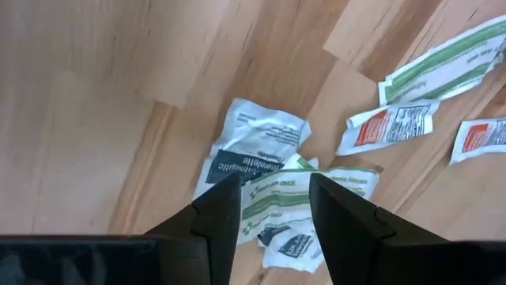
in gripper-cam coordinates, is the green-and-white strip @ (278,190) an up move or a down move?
down
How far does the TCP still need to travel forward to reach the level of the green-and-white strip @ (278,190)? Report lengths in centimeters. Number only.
1.7
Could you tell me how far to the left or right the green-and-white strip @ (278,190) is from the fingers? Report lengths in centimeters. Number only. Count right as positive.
0.2
